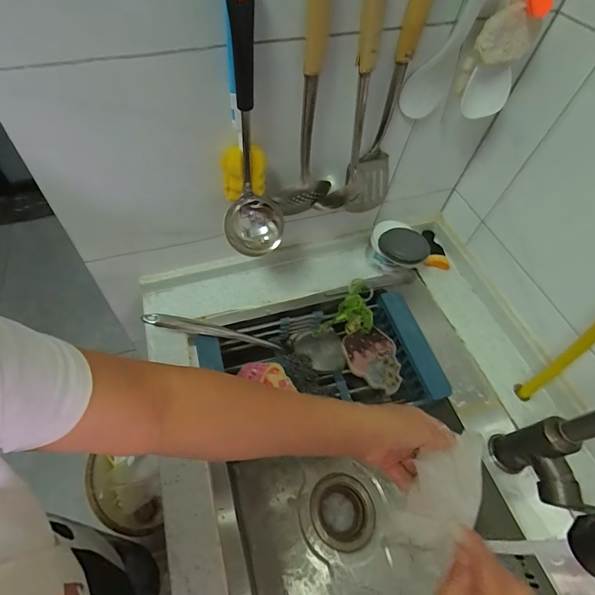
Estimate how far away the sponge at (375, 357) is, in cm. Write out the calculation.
Edges: (371, 329), (390, 396)
True size ~ 12.4 cm
Size in the image = sqrt((390 - 371)**2 + (396 - 329)**2) = 70 px
Focal length ~ 370 px
Depth = focal length * true size / size in the image = 370 * 12.4 / 70 = 65.5 cm
